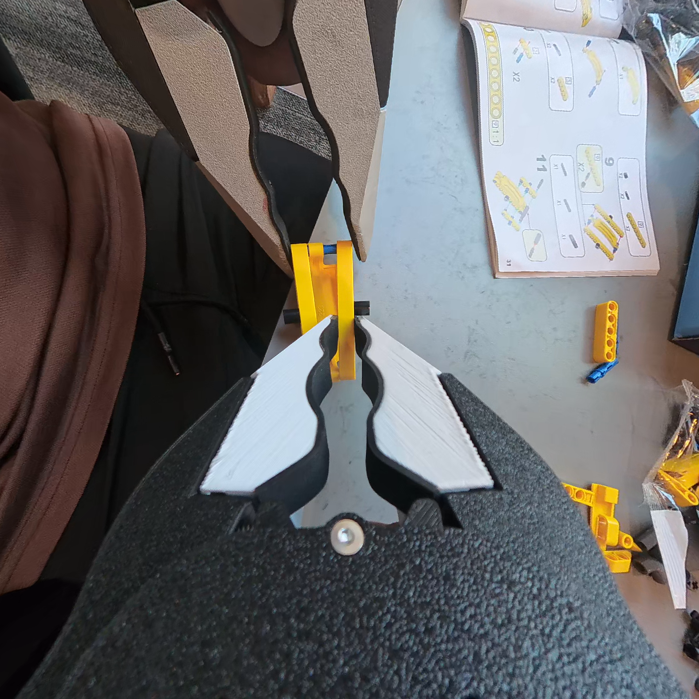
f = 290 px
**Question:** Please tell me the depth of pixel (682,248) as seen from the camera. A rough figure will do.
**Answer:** 21 cm

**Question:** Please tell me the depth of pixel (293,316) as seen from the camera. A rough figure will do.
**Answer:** 15 cm

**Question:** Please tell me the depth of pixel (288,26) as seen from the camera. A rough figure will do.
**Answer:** 10 cm

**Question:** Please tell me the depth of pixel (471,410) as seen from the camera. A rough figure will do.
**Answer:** 8 cm

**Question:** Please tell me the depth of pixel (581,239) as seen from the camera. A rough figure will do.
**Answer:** 20 cm

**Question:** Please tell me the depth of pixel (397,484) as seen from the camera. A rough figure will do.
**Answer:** 7 cm

